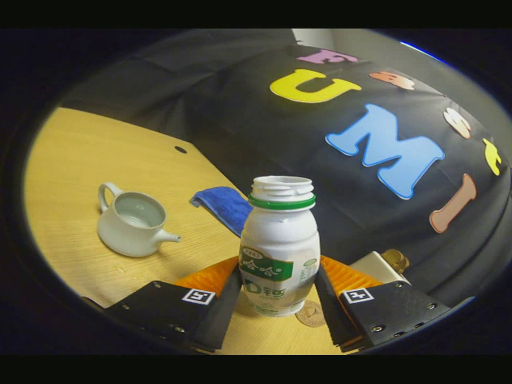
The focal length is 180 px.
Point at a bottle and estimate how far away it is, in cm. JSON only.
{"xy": [279, 254], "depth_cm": 10.0}
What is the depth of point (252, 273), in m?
0.113
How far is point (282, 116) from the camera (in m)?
0.558
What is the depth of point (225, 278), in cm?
10.6
